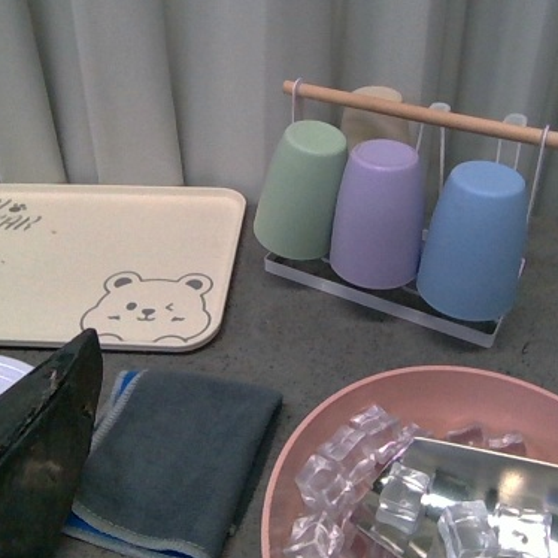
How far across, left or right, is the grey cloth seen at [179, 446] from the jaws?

7.8cm left

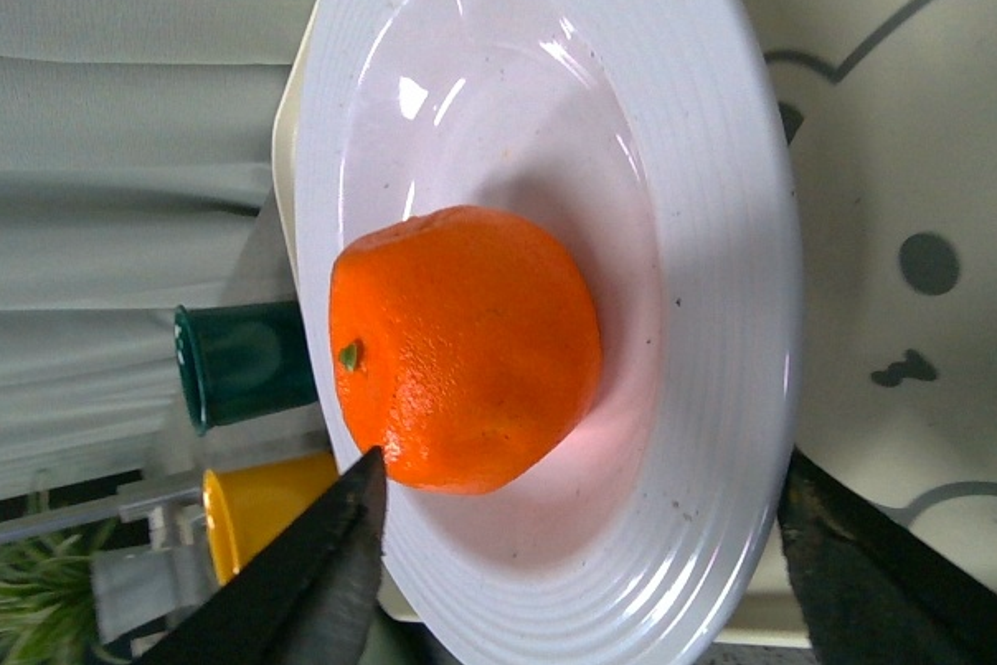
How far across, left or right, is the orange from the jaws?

1.8cm left

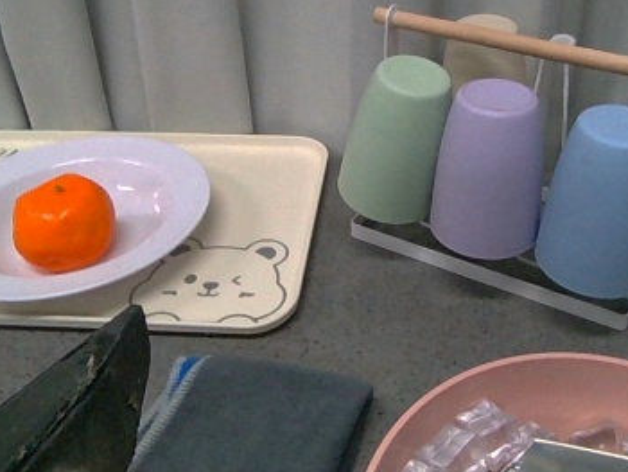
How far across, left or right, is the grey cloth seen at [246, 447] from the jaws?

7.7cm left

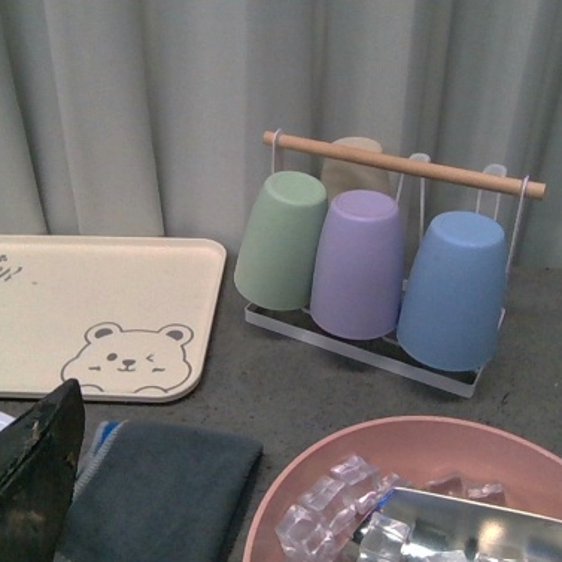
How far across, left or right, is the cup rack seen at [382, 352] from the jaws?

9.5cm right

